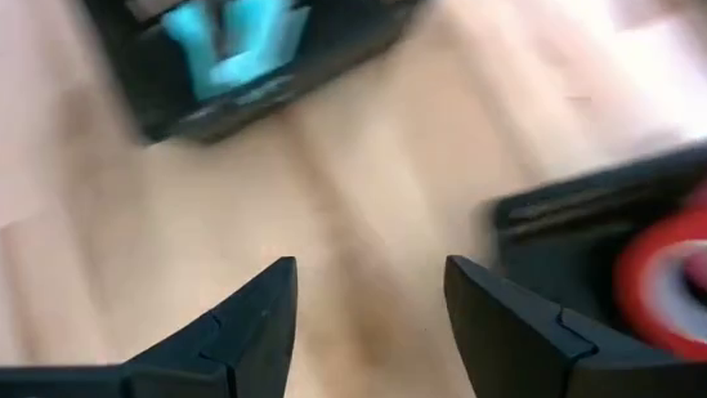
In the picture, is moving to the red tape roll at (x=706, y=336) from the centre a move away from or towards the left edge?
Away from
I want to add a text label beside the red tape roll at (x=706, y=336) on its side facing the gripper. Should it go to the left or right of the red tape roll at (x=706, y=336)?
Left
